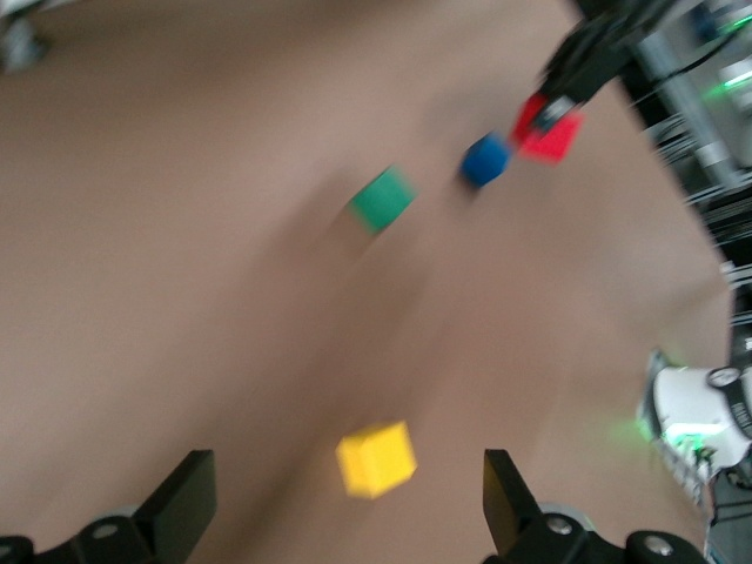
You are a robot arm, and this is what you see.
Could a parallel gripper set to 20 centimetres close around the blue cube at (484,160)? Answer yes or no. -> yes
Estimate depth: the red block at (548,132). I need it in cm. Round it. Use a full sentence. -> The red block at (548,132) appears at a camera distance of 54 centimetres.
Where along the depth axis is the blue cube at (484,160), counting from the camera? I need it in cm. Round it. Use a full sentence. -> The estimated depth of the blue cube at (484,160) from the camera is 69 centimetres.
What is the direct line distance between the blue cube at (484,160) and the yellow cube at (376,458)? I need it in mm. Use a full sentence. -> Measured in 3D, the distance from the blue cube at (484,160) to the yellow cube at (376,458) is 468 millimetres.
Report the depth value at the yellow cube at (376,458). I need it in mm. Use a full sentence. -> The yellow cube at (376,458) is at a depth of 422 millimetres.
